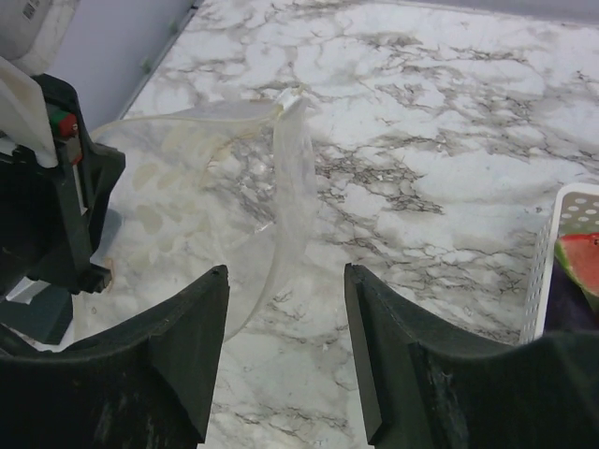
- To move the food @ (577, 252) farther from the frame's centre, would a right or left pan of the camera help?
= left
- Ignoring the half of the frame that the food @ (577, 252) is missing from, which half remains to look at, right or left?
= right
